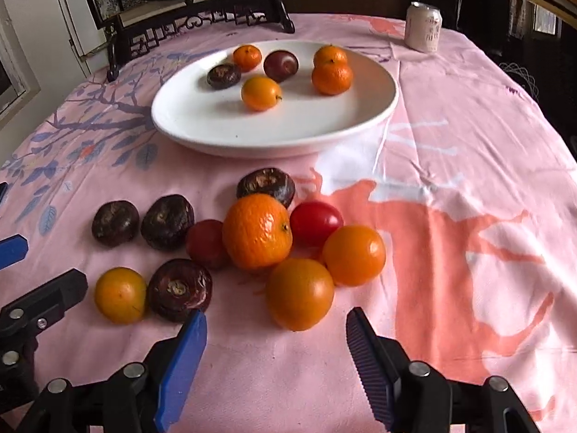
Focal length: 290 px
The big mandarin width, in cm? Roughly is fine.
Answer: 4
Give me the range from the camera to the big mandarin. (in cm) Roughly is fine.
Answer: 15
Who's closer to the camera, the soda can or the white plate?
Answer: white plate
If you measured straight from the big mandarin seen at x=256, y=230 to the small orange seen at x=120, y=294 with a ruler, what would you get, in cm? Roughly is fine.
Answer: 9
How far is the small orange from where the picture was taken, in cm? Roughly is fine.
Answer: 15
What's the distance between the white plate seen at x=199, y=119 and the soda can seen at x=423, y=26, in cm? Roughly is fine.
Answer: 41
